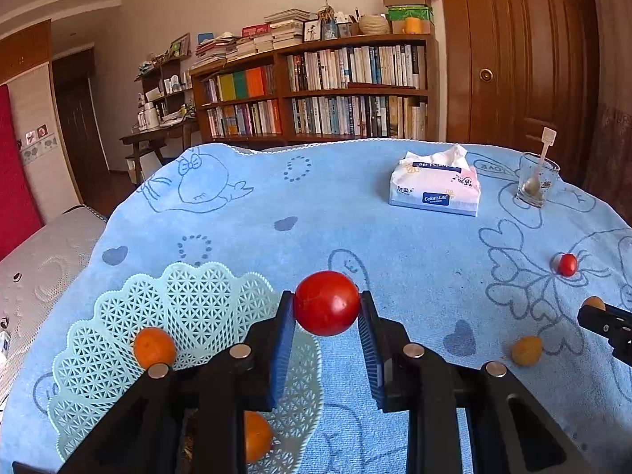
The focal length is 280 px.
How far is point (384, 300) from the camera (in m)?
0.248
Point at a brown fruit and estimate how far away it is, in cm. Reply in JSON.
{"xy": [526, 350], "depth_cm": 15.9}
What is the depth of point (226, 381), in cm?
6.5
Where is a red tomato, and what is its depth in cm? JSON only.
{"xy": [326, 304], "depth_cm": 11.5}
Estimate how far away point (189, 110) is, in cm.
196.0
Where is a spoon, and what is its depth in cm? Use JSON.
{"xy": [531, 187], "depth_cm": 35.2}
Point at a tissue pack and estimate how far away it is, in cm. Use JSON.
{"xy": [439, 181], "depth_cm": 34.3}
